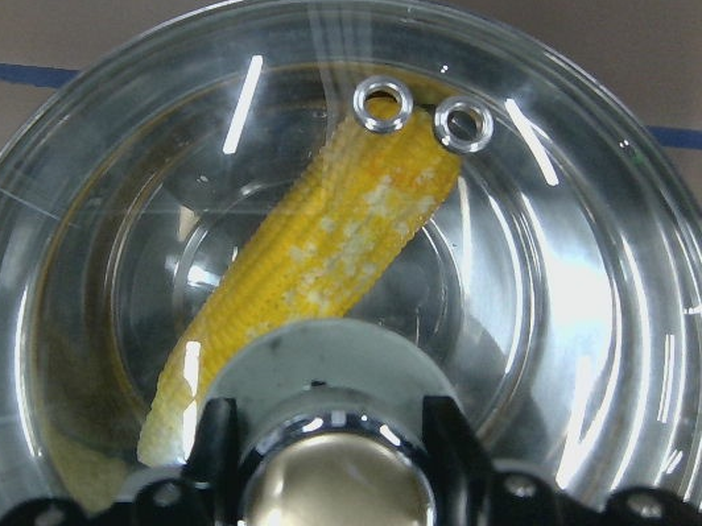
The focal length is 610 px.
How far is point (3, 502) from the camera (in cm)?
19.9
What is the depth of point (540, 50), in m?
0.199
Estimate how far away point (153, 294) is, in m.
0.265
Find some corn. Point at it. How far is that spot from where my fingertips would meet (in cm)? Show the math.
Where the fingertips would meet: pixel (327, 430), depth ≈ 16.0 cm
Corn: pixel (319, 263), depth ≈ 22.8 cm
Forward = object depth - fingertip depth = 22.8 - 16.0 = 6.8 cm
Right of the fingertips ≈ 0.2 cm
Down from the fingertips ≈ -3.8 cm
Straight-line distance = √(forward² + right² + down²) = √(6.8² + 0.2² + (-3.8)²) = 7.8 cm
